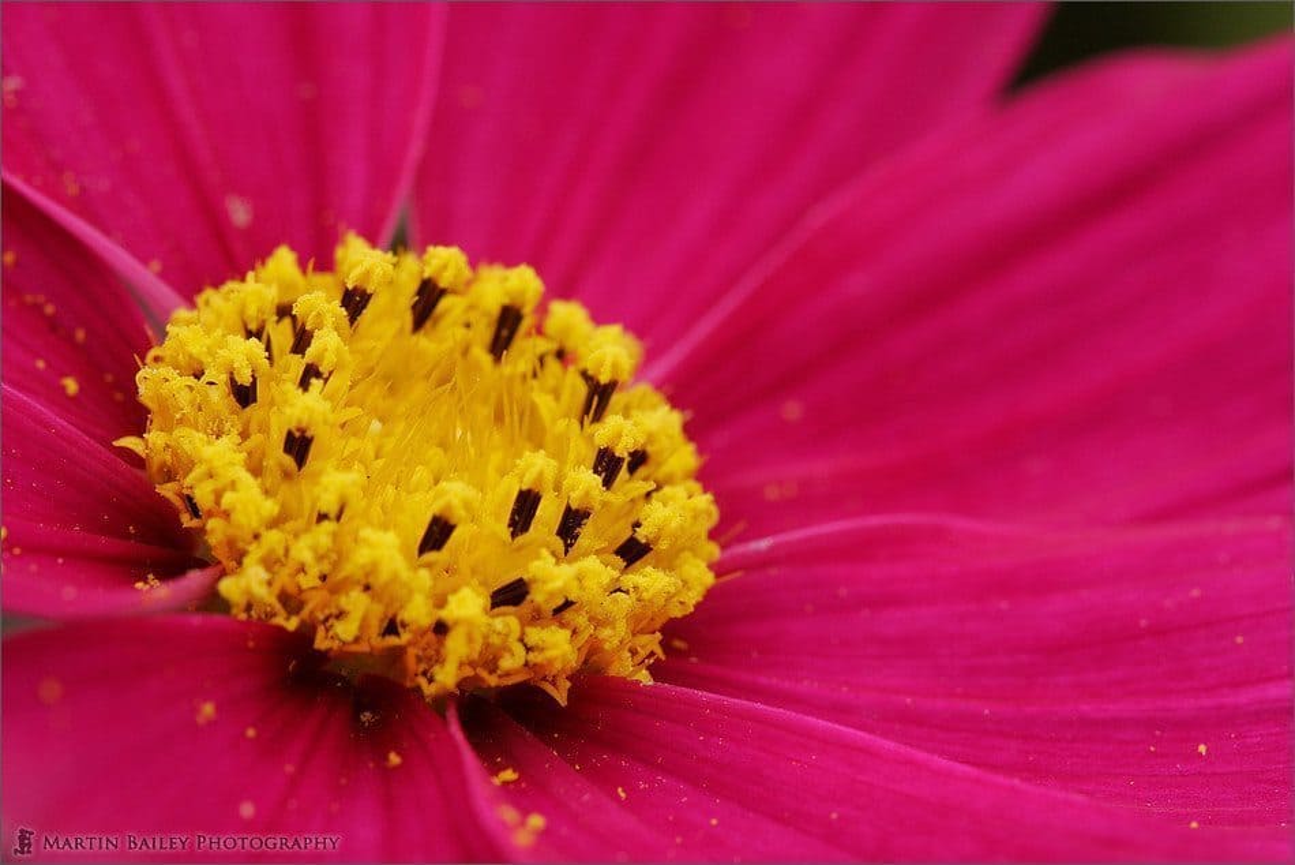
How far away from the viewer does the flower disc florets at [430, 468] sit, in metres?
0.05 metres

